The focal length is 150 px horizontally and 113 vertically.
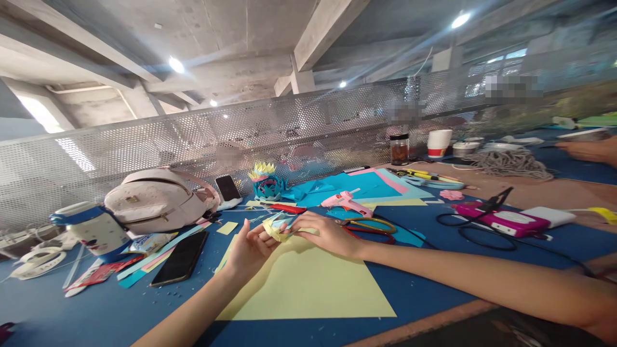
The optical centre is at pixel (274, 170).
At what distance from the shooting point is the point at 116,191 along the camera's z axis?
0.441 metres

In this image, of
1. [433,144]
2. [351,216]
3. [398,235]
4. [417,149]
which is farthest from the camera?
[417,149]

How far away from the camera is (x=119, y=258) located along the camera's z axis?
0.416 meters

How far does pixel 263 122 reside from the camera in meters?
7.725

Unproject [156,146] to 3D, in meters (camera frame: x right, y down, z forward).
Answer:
(-1.755, -0.472, 2.221)

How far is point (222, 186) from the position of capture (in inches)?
90.03

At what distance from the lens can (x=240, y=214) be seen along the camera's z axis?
1.772 feet

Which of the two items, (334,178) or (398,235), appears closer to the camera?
(398,235)

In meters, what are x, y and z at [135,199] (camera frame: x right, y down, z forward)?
(-0.421, 0.116, 0.451)

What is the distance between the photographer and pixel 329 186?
23.57 inches

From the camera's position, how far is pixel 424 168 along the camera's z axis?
0.647 m

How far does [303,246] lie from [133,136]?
293.3 cm

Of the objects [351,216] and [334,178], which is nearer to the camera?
[351,216]

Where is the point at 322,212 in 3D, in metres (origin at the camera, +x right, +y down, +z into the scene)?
(0.147, 0.172, 0.465)

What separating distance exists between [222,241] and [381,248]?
37.0 cm

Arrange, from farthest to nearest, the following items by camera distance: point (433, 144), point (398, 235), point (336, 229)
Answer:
point (433, 144) > point (398, 235) > point (336, 229)

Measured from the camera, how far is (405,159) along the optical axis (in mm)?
726

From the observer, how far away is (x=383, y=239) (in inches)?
12.72

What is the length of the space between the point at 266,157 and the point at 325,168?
1.770 ft

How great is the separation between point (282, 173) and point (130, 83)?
4.414m

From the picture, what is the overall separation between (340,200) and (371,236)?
4.78 inches

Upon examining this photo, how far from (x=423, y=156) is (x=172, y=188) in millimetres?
1151
